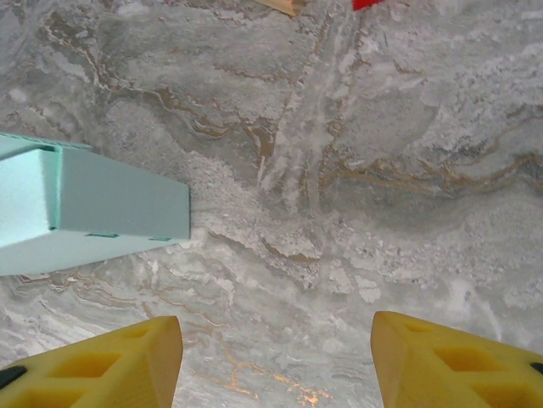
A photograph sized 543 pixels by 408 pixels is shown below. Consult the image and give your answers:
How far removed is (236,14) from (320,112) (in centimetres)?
11.5

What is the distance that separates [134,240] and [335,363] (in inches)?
5.47

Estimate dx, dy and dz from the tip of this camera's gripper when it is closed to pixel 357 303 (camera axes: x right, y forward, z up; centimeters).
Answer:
(4.8, 9.7, -2.1)

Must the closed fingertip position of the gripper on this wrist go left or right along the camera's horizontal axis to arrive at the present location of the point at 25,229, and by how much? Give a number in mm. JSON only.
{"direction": "left", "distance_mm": 114}

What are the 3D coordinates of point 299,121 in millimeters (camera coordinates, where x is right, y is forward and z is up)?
(18, 225, 56)

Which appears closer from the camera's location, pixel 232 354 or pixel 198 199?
pixel 232 354

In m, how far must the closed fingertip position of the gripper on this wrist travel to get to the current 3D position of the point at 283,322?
0.116

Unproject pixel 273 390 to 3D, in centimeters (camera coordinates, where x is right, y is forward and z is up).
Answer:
(0.1, 19.8, -11.2)

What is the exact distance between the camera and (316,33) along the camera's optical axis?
0.232 m

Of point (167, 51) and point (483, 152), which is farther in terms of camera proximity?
point (167, 51)

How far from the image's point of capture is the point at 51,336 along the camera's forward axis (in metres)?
0.268

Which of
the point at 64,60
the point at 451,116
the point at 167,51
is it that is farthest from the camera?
the point at 64,60

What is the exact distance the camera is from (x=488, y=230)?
0.174 meters

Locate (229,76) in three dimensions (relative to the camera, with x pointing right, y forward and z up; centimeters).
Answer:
(-3.3, 25.2, 9.7)

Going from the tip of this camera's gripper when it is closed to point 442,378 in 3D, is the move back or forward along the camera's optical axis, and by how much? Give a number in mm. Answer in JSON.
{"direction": "back", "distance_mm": 35}

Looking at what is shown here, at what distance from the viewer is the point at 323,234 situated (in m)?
0.205

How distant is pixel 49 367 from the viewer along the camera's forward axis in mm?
65

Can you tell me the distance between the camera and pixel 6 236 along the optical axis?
153 mm

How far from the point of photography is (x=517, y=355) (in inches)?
2.56

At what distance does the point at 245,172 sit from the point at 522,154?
16.2 cm

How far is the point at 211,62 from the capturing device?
0.857ft

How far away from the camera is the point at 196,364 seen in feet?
0.718

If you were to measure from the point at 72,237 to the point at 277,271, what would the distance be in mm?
116

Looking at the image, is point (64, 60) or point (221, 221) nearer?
point (221, 221)

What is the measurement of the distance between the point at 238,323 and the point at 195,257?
0.055 metres

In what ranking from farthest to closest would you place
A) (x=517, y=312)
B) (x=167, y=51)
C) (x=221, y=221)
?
(x=167, y=51), (x=221, y=221), (x=517, y=312)

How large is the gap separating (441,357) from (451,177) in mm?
140
